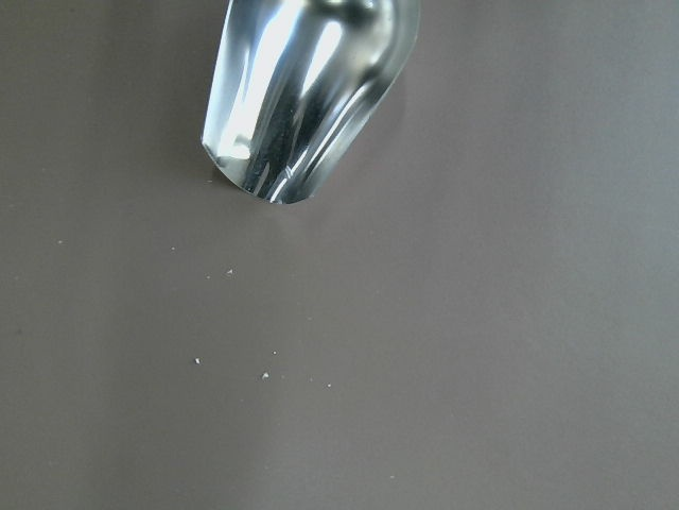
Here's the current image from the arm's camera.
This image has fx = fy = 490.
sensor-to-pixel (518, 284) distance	28.3 cm
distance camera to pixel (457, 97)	28.6 cm
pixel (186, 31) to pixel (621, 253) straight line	28.5 cm
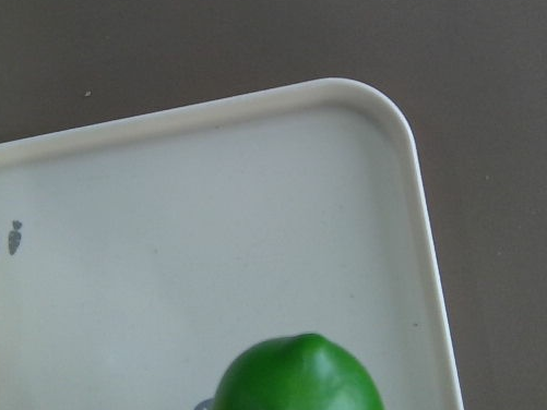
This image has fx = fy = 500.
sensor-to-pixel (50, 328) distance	24.7 cm
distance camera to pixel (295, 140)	22.9 cm
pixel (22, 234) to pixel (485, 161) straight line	22.0 cm
